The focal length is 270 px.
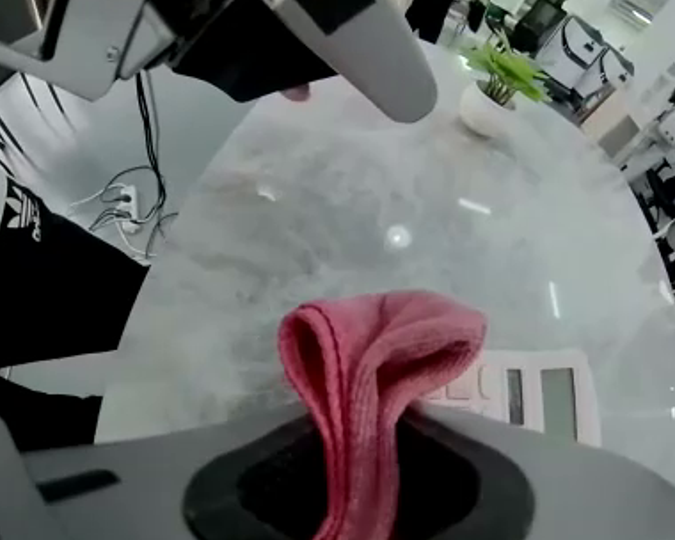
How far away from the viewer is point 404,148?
0.21 metres

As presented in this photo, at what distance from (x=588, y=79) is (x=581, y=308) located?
13.842ft

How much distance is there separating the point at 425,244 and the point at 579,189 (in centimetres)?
29.7

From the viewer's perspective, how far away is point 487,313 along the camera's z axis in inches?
6.41

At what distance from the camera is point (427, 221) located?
183mm

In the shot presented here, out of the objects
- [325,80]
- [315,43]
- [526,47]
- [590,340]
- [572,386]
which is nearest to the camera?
[315,43]

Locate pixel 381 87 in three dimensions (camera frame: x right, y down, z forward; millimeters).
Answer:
(14, -64, 83)

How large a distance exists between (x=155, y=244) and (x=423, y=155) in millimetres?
978

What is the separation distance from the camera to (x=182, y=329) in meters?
0.13

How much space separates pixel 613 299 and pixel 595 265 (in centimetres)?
4.4

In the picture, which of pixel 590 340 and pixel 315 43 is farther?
pixel 590 340

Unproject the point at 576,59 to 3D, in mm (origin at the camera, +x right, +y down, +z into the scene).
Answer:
(2733, -2518, 1900)

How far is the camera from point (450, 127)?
24.2 cm

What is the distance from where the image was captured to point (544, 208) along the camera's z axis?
226mm

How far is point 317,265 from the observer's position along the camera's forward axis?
0.15 m

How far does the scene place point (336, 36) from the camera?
6.8cm

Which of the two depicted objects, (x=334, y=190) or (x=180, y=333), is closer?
(x=180, y=333)
